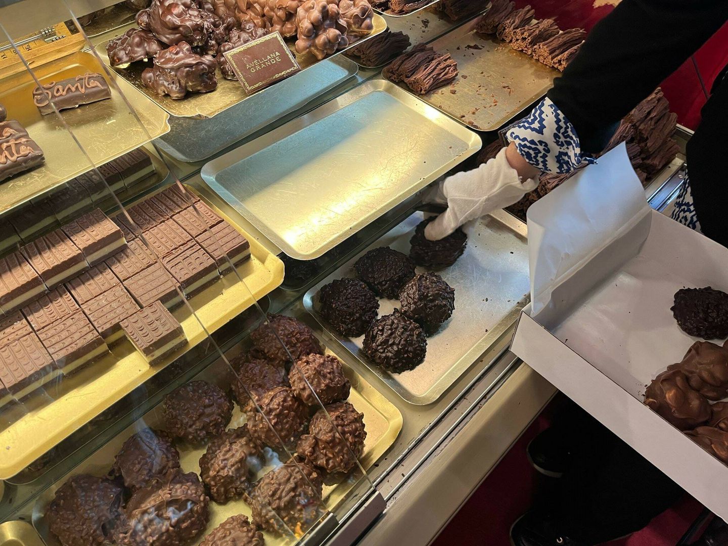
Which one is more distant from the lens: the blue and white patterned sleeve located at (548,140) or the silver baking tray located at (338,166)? silver baking tray
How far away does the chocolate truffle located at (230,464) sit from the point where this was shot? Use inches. 25.1
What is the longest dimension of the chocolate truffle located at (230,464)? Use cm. 7.8
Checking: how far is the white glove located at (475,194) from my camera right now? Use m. 0.850
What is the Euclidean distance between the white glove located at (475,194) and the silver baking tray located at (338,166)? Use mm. 196
